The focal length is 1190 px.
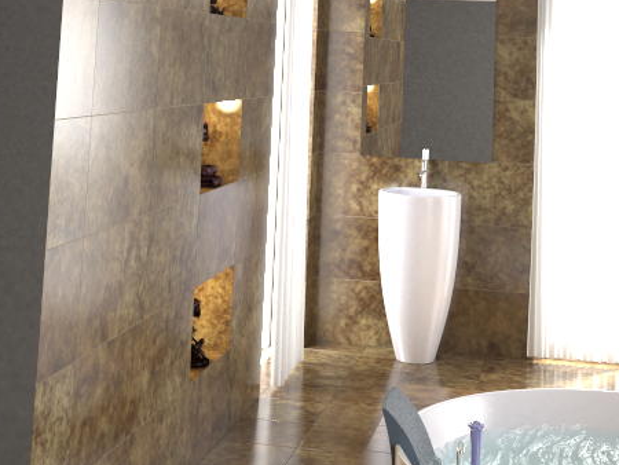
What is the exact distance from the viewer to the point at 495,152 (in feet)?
22.8

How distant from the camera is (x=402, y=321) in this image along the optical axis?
6.80m

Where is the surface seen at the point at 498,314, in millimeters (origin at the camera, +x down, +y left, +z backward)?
(439, -1067, -7062)

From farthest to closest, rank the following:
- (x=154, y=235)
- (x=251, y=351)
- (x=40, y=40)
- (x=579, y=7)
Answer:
(x=579, y=7)
(x=251, y=351)
(x=154, y=235)
(x=40, y=40)

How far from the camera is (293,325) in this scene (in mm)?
6543

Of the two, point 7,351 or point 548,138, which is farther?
point 548,138

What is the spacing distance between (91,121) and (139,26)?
474 millimetres

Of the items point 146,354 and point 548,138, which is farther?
point 548,138

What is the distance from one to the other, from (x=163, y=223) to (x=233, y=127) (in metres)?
1.06

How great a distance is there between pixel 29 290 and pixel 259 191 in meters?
2.42

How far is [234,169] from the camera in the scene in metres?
5.41

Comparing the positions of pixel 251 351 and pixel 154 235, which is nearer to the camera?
pixel 154 235

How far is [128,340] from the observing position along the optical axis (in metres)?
4.20

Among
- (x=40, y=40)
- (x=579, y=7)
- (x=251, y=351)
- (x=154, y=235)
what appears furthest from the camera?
(x=579, y=7)

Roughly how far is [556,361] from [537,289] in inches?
16.3

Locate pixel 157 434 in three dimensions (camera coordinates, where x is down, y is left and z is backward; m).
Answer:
(0.69, 0.54, -4.61)

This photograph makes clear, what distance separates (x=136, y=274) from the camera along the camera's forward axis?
4216 mm

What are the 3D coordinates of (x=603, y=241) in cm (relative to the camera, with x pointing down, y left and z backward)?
(4, -163, -685)

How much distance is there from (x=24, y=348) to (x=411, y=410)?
202cm

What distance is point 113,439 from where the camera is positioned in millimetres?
4163

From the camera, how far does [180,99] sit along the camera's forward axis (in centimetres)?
449

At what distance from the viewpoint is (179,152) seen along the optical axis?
454 centimetres

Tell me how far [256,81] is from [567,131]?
2.10 meters
